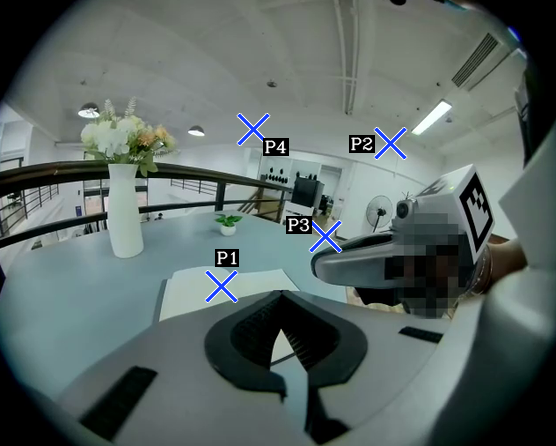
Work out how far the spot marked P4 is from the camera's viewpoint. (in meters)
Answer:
3.77m
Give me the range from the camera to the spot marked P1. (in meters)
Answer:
0.27m
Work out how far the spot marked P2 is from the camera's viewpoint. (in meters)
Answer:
2.53m
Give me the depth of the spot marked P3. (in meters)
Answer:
3.53m
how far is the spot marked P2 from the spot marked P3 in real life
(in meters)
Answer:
3.10m
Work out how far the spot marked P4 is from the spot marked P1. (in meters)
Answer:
4.78m
